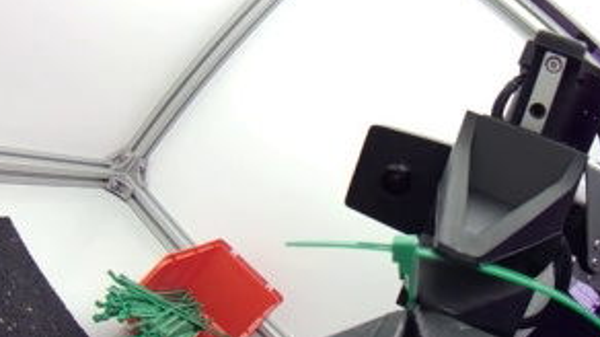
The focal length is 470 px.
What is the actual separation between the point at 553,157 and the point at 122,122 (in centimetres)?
82.4

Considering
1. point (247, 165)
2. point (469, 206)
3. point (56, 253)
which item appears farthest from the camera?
point (247, 165)

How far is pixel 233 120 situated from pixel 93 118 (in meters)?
0.266

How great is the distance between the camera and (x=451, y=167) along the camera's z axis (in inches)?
5.82

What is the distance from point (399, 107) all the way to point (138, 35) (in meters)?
0.466

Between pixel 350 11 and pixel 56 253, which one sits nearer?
pixel 56 253

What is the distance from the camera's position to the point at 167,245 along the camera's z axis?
33.71 inches

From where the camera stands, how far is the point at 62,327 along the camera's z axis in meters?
0.468

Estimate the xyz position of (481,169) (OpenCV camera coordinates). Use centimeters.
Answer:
(6.4, 0.0, 15.7)

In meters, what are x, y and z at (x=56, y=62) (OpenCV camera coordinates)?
(-0.366, -0.154, 0.611)

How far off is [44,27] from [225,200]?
462mm

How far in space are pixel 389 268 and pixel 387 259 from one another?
0.015m

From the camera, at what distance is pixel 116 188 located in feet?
2.865

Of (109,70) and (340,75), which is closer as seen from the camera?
(109,70)

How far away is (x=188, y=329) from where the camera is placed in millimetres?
585

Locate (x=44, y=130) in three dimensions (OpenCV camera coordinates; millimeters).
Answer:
(-424, -65, 683)

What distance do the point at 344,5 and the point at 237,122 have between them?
29.7 centimetres

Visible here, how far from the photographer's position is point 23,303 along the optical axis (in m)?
0.449

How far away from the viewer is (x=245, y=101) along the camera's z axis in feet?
2.880

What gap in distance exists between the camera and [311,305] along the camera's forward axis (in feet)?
2.685

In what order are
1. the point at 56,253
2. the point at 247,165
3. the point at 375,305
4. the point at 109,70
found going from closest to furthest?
the point at 56,253 < the point at 109,70 < the point at 375,305 < the point at 247,165

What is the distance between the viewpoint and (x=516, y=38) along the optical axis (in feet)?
2.479

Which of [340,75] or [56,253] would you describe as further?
[340,75]
